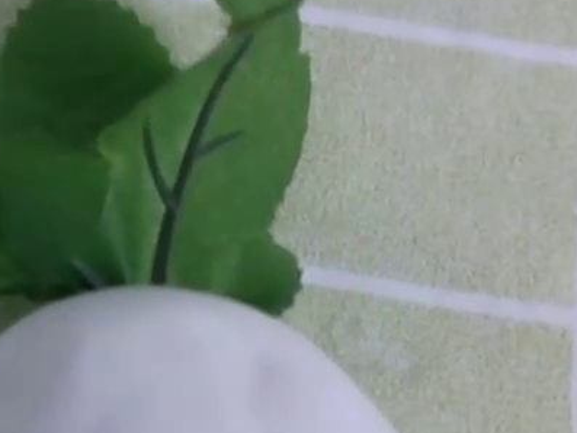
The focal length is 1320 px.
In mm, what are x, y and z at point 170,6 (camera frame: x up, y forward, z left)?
(27, 171, 15)

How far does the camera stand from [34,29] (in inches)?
6.48

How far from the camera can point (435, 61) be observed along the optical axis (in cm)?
17.3

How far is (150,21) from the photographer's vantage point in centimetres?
17.0

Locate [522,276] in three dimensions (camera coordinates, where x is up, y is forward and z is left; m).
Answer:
(-0.007, 0.162, -0.028)

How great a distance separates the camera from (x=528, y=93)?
0.17m

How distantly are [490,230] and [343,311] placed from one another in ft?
0.07

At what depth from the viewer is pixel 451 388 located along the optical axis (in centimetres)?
15.5

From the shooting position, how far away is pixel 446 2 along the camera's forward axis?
0.582ft

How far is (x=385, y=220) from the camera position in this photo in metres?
0.16

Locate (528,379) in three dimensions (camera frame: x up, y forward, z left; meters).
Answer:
(-0.019, 0.157, -0.028)

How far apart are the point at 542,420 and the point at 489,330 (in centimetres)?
1.2

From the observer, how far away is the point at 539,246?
0.17 m

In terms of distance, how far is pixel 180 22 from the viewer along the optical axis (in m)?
0.17
